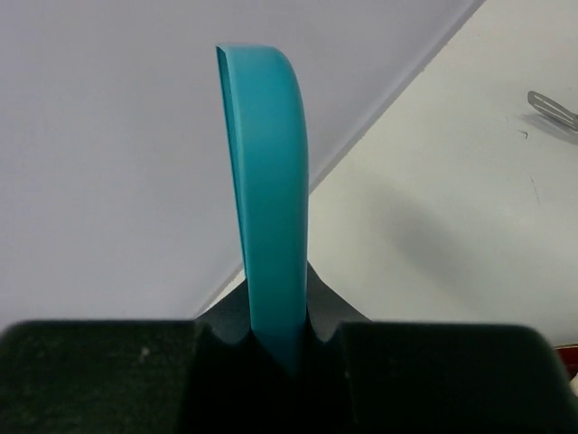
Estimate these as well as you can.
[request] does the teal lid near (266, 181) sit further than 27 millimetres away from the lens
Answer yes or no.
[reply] yes
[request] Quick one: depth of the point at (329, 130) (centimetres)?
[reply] 56.0 centimetres
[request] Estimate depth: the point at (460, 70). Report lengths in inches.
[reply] 18.6 inches
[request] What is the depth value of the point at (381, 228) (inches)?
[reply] 17.9 inches
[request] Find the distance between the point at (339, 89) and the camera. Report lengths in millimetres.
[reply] 527 millimetres
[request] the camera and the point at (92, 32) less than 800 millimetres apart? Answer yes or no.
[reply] yes
